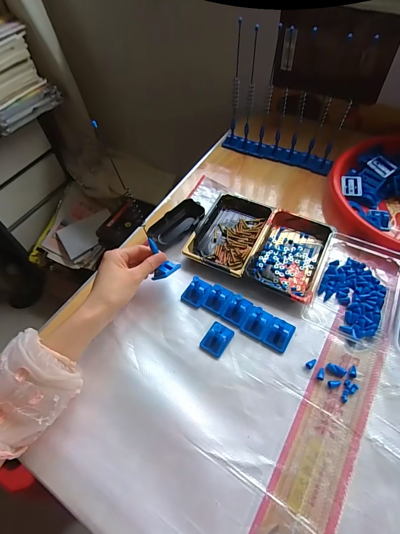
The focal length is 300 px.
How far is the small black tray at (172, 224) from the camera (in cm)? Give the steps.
Edge pixels: (155, 242), (199, 203)
Actual span ≈ 10.6 cm
Span in pixels = √((199 − 155)² + (242 − 203)²) = 59 px
Depth = focal length × actual span / span in pixels = 300 × 10.6 / 59 = 53.9 cm
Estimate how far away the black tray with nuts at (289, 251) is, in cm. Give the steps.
Edge pixels: (304, 217), (275, 291)
Actual span ≈ 12.9 cm
Span in pixels = √((304 − 275)² + (291 − 217)²) = 79 px
Depth = focal length × actual span / span in pixels = 300 × 12.9 / 79 = 49.0 cm
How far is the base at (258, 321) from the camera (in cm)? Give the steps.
Edge pixels: (262, 308), (247, 335)
Actual span ≈ 4.4 cm
Span in pixels = √((262 − 247)² + (335 − 308)²) = 31 px
Depth = focal length × actual span / span in pixels = 300 × 4.4 / 31 = 42.6 cm
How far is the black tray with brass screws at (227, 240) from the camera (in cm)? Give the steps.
Edge pixels: (243, 198), (209, 266)
Actual span ≈ 13.4 cm
Span in pixels = √((243 − 209)² + (266 − 198)²) = 76 px
Depth = focal length × actual span / span in pixels = 300 × 13.4 / 76 = 52.9 cm
